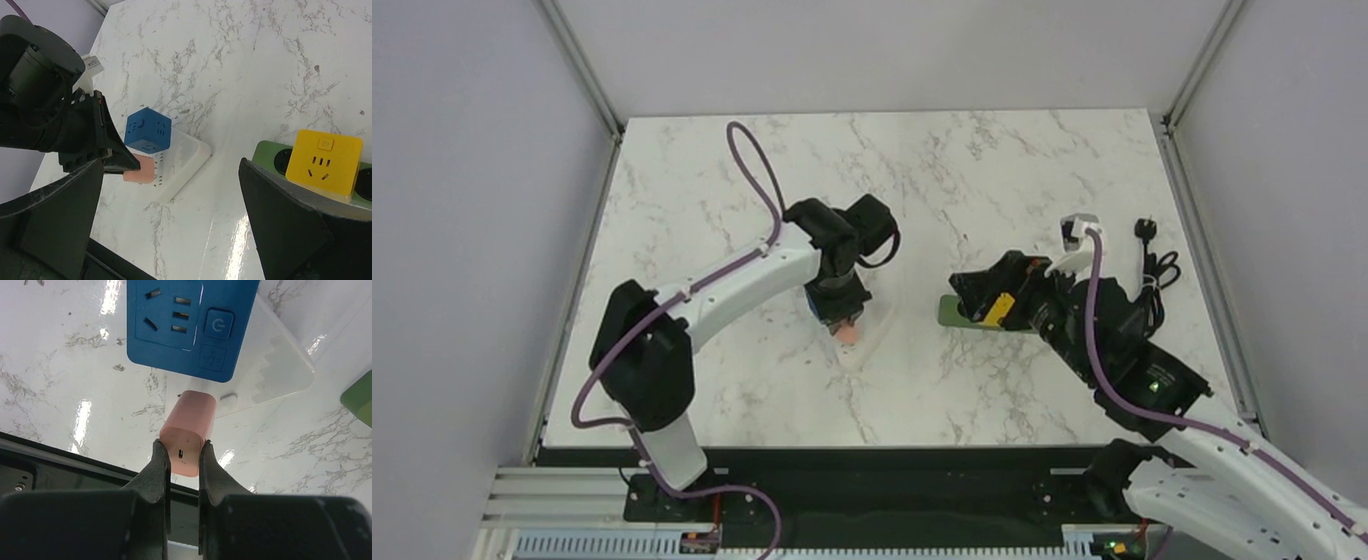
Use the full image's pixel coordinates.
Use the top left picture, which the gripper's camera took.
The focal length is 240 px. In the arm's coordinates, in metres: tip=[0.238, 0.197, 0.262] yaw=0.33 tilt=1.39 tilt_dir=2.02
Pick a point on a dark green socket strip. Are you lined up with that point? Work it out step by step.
Dark green socket strip: pixel (272, 156)
Going straight down, the gripper lands at: (271, 217)
Offset right in the image ≈ 0.022 m
Offset up in the image ≈ 0.075 m
Image right, in the arm's axes = (cos(yaw), sin(yaw)) = (cos(0.33), sin(0.33)) = (0.946, 0.324)
Image up, in the arm's axes = (-sin(yaw), cos(yaw)) = (-0.324, 0.946)
Move = offset right × image right + offset up × image up = 0.022 × (0.946, 0.324) + 0.075 × (-0.324, 0.946) = (-0.003, 0.078) m
Target = tip + move = (0.238, 0.197) + (-0.003, 0.078) = (0.235, 0.275) m
Length of the move = √((-0.003)² + 0.078²) = 0.078 m
Lined up (within 0.02 m)? 0.078 ≥ 0.02, so no
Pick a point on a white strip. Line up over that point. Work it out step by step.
White strip: pixel (187, 162)
Going straight down, the gripper lands at: (271, 217)
Offset right in the image ≈ -0.102 m
Offset up in the image ≈ 0.088 m
Image right, in the arm's axes = (cos(yaw), sin(yaw)) = (cos(0.33), sin(0.33)) = (0.946, 0.324)
Image up, in the arm's axes = (-sin(yaw), cos(yaw)) = (-0.324, 0.946)
Move = offset right × image right + offset up × image up = -0.102 × (0.946, 0.324) + 0.088 × (-0.324, 0.946) = (-0.125, 0.050) m
Target = tip + move = (0.238, 0.197) + (-0.125, 0.050) = (0.113, 0.247) m
Length of the move = √((-0.125)² + 0.050²) = 0.135 m
Lined up before moving (within 0.02 m)? 0.135 ≥ 0.02, so no
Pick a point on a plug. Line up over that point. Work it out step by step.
Plug: pixel (324, 164)
Going straight down, the gripper lands at: (271, 217)
Offset right in the image ≈ 0.081 m
Offset up in the image ≈ 0.033 m
Image right, in the arm's axes = (cos(yaw), sin(yaw)) = (cos(0.33), sin(0.33)) = (0.946, 0.324)
Image up, in the arm's axes = (-sin(yaw), cos(yaw)) = (-0.324, 0.946)
Move = offset right × image right + offset up × image up = 0.081 × (0.946, 0.324) + 0.033 × (-0.324, 0.946) = (0.066, 0.057) m
Target = tip + move = (0.238, 0.197) + (0.066, 0.057) = (0.304, 0.254) m
Length of the move = √(0.066² + 0.057²) = 0.087 m
Lined up before moving (within 0.02 m)? 0.087 ≥ 0.02, so no
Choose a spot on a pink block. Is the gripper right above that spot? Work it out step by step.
Pink block: pixel (147, 174)
Going straight down, the gripper lands at: (271, 217)
Offset right in the image ≈ -0.158 m
Offset up in the image ≈ 0.071 m
Image right, in the arm's axes = (cos(yaw), sin(yaw)) = (cos(0.33), sin(0.33)) = (0.946, 0.324)
Image up, in the arm's axes = (-sin(yaw), cos(yaw)) = (-0.324, 0.946)
Move = offset right × image right + offset up × image up = -0.158 × (0.946, 0.324) + 0.071 × (-0.324, 0.946) = (-0.172, 0.016) m
Target = tip + move = (0.238, 0.197) + (-0.172, 0.016) = (0.066, 0.213) m
Length of the move = √((-0.172)² + 0.016²) = 0.173 m
Lined up (within 0.02 m)? 0.173 ≥ 0.02, so no
